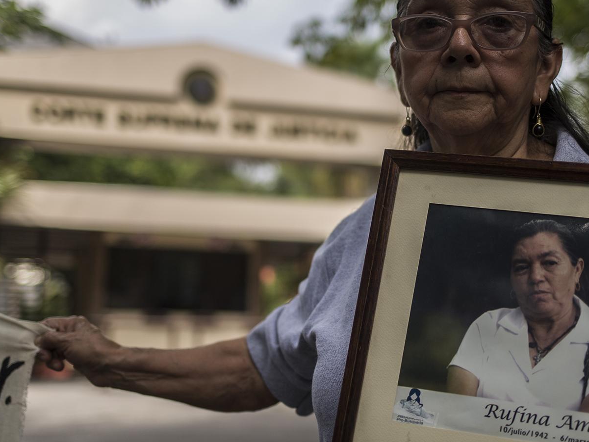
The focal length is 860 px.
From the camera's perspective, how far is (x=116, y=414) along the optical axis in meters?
11.4

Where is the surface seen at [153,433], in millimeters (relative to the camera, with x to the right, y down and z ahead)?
(-1591, 2407, 9781)

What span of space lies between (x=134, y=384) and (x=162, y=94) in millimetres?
16111

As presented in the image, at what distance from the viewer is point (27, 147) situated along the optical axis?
1825 cm

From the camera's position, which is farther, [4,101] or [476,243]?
[4,101]

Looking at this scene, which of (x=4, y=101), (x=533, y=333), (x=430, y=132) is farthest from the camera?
(x=4, y=101)

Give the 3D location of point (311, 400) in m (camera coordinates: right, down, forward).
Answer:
(0.04, 0.38, 1.82)

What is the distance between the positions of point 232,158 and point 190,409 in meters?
7.43

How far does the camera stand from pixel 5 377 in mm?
1906

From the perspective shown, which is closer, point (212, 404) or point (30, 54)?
point (212, 404)

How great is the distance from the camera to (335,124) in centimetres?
1855

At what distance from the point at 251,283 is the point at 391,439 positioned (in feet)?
63.4

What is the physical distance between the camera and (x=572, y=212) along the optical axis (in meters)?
1.31

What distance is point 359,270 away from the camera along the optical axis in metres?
1.60

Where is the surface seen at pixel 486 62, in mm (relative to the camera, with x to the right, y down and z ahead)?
(332, -274, 1475)

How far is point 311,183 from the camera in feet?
116

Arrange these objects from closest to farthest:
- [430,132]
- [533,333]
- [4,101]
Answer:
1. [533,333]
2. [430,132]
3. [4,101]

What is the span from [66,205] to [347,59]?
9.58 m

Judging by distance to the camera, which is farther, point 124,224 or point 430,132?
point 124,224

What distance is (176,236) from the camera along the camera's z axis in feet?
64.1

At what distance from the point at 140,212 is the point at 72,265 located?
699 cm

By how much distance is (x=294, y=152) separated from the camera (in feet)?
60.3

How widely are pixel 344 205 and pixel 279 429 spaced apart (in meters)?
9.76
